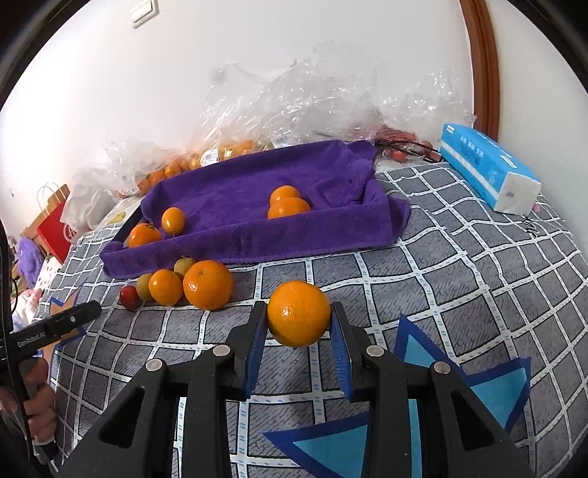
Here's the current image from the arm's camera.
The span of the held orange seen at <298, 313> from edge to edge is 3.1 cm.
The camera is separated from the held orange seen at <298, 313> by 10.1 cm.
